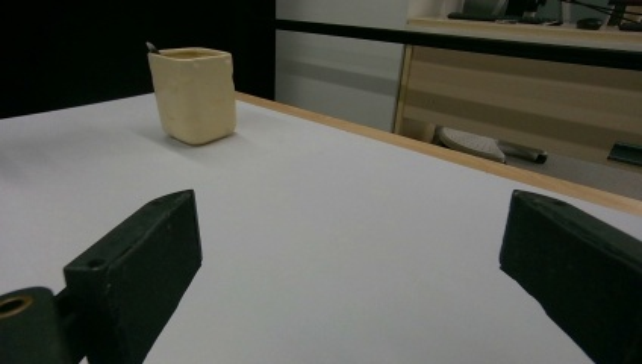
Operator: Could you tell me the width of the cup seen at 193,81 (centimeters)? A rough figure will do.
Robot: 10
